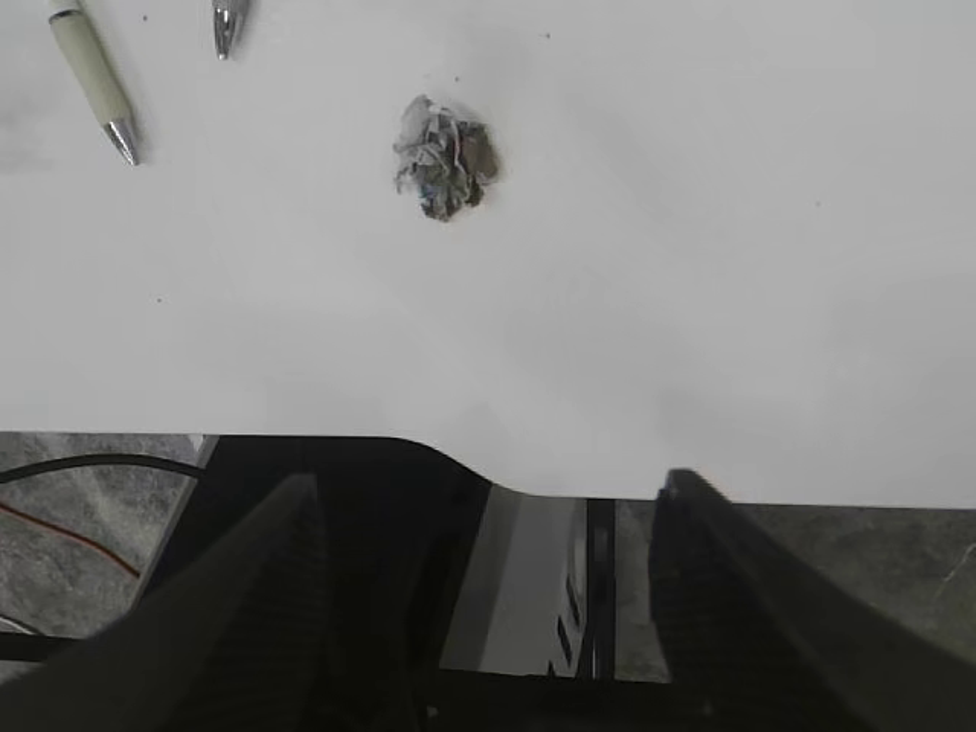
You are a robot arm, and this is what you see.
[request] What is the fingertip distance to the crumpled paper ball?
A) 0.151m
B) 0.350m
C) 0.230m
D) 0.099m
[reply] A
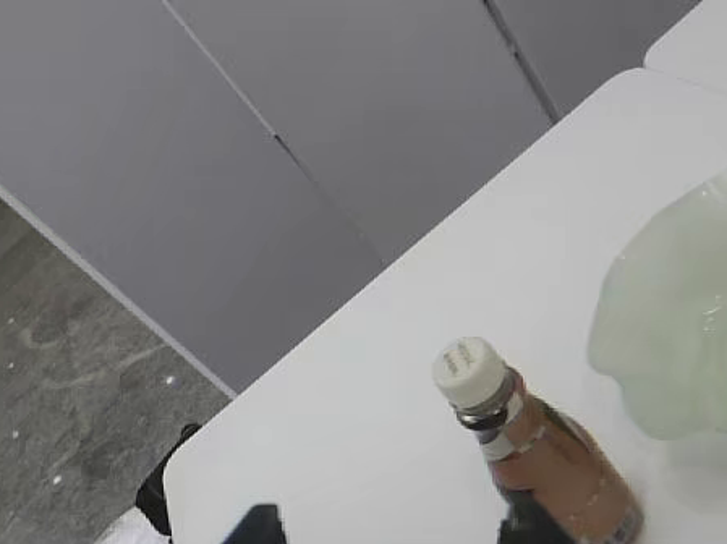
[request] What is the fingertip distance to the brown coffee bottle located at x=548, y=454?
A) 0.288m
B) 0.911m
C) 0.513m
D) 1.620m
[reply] A
